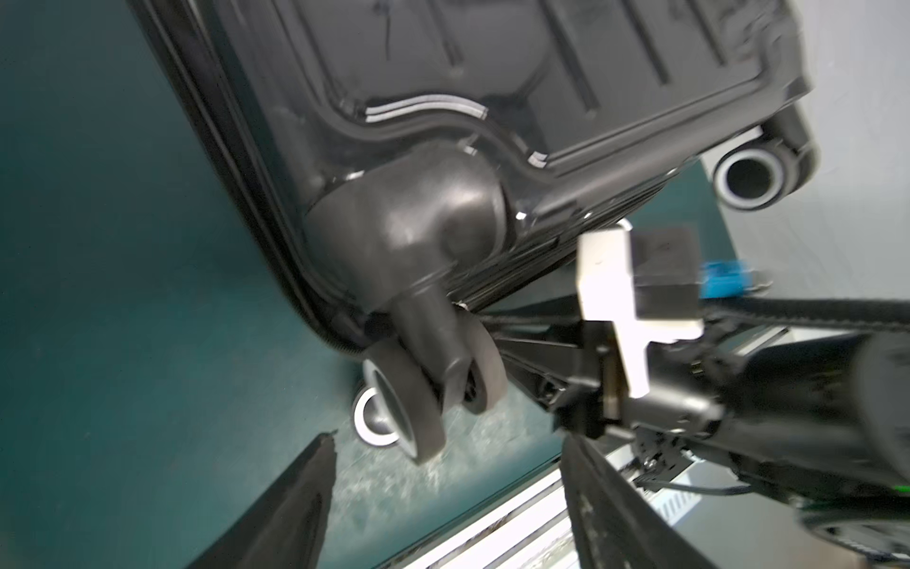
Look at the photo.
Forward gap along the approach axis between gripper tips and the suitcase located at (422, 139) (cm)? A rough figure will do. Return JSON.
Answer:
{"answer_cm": 7}
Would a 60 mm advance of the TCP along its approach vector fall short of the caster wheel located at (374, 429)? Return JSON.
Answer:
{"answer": true}
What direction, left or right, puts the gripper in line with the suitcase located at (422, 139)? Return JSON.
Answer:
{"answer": "left"}
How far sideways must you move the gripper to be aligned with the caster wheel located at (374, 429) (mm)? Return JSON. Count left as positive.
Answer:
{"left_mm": 73}
